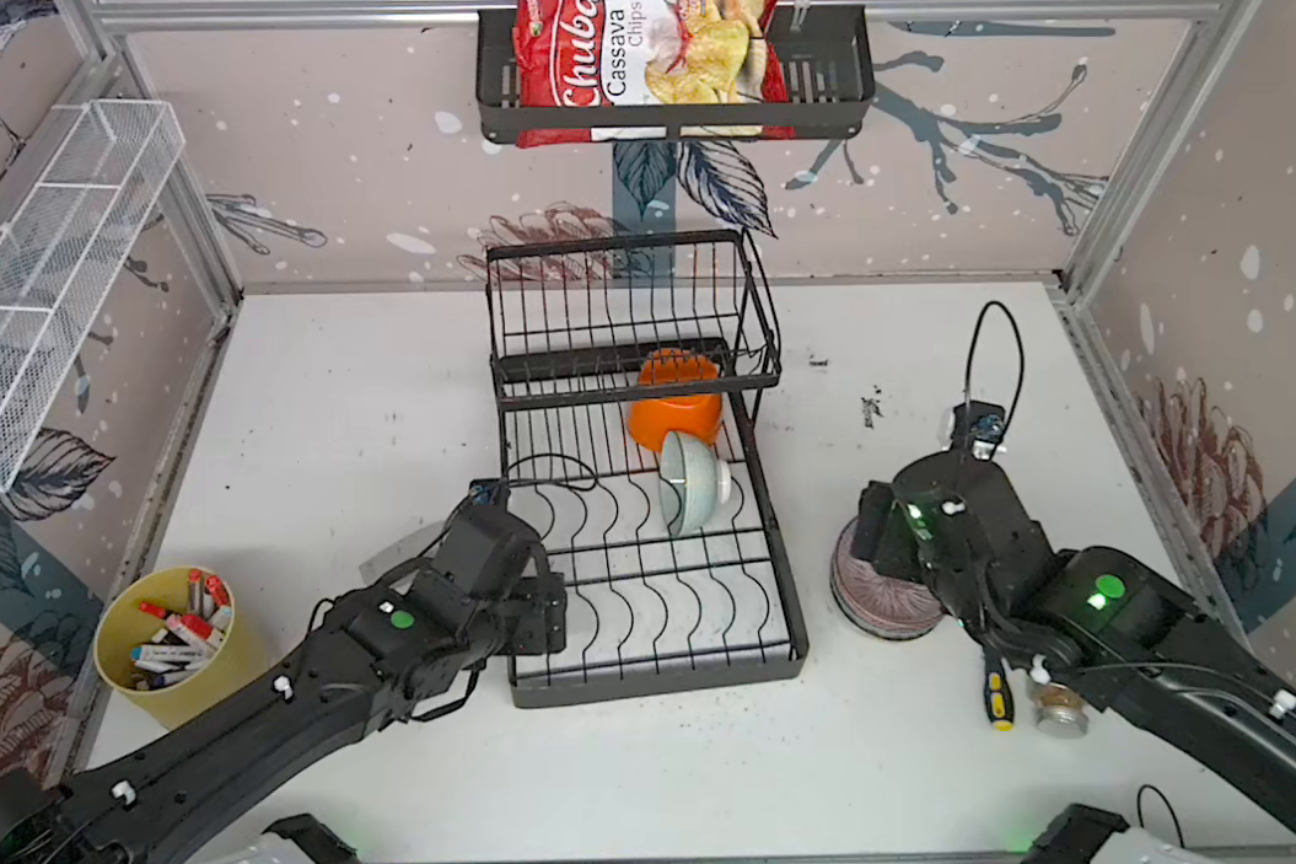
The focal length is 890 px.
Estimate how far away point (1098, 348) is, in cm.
122.0
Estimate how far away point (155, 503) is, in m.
1.074
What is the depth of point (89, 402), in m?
0.970
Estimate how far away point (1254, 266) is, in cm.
92.7
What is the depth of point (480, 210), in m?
1.181
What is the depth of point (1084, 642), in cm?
50.2
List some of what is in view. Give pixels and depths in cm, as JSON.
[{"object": "white wire mesh shelf", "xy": [74, 212], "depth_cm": 87.4}, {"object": "red cassava chips bag", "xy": [584, 33], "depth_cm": 88.7}]
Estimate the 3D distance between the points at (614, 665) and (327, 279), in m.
0.700
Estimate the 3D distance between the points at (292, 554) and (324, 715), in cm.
48.9
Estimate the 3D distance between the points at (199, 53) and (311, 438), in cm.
45.6
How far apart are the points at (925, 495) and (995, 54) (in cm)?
67.4
